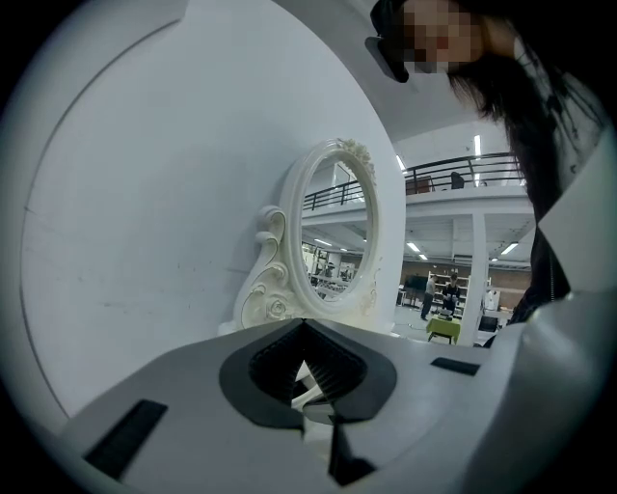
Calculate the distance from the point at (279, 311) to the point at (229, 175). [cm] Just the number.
34.6

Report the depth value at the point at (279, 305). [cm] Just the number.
32.6

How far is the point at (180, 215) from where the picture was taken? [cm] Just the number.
24.6

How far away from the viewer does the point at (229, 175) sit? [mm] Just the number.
304

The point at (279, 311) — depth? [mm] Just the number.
322

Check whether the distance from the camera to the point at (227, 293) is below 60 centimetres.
Yes.

